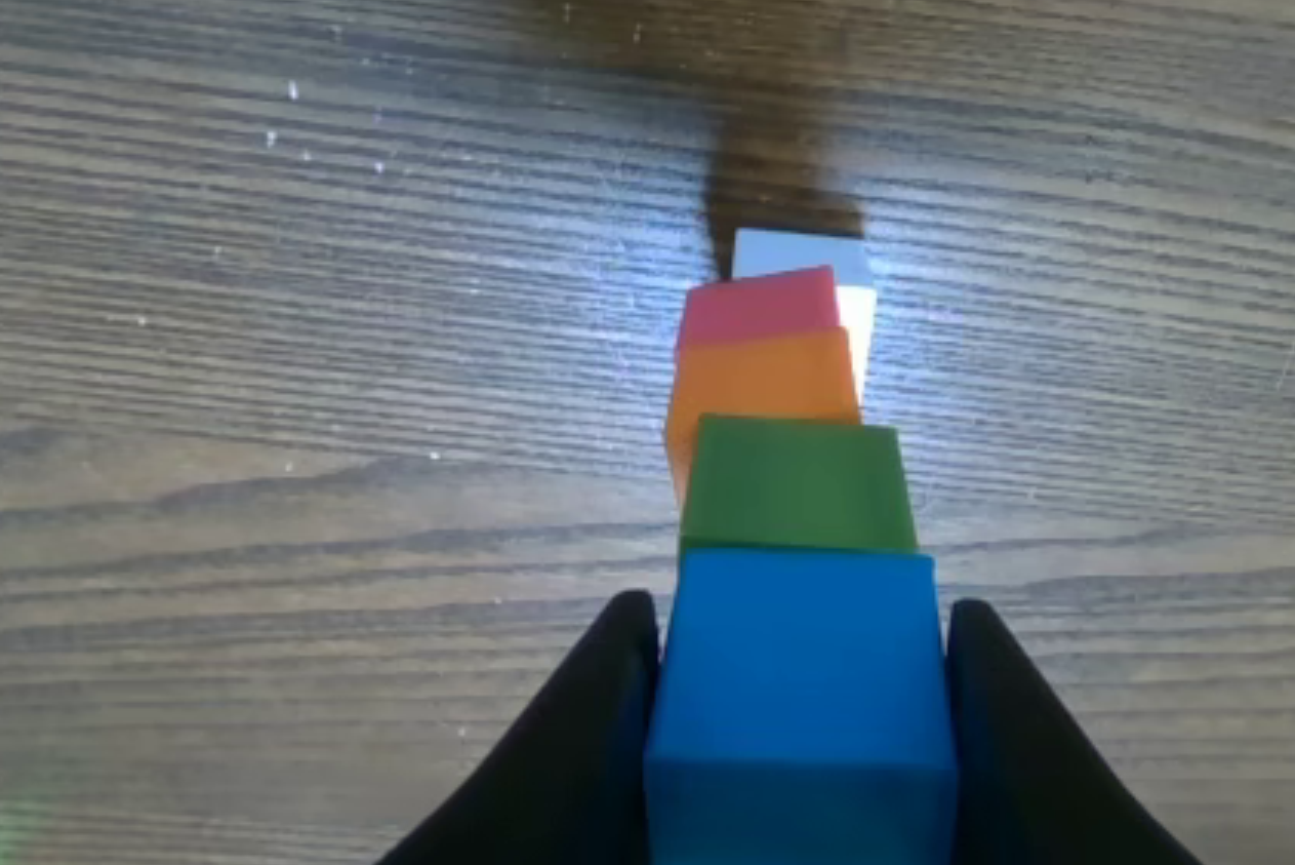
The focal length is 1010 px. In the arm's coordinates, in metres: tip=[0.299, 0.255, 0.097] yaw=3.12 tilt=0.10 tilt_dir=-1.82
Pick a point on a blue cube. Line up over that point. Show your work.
Blue cube: pixel (798, 681)
Going straight down, the gripper lands at: (789, 658)
Offset right in the image ≈ 0.001 m
Offset up in the image ≈ 0.008 m (measured parallel to the ground, though from here the point appears below the landing spot)
Image right, in the arm's axes = (cos(yaw), sin(yaw)) = (cos(3.12), sin(3.12)) = (-1.000, 0.022)
Image up, in the arm's axes = (-sin(yaw), cos(yaw)) = (-0.022, -1.000)
Move = offset right × image right + offset up × image up = 0.001 × (-1.000, 0.022) + 0.008 × (-0.022, -1.000) = (-0.001, -0.008) m
Target = tip + move = (0.299, 0.255) + (-0.001, -0.008) = (0.298, 0.247) m
Distance to move = √((-0.001)² + (-0.008)²) = 0.008 m
Already lined up (within 0.02 m)? 0.008 < 0.02, so yes
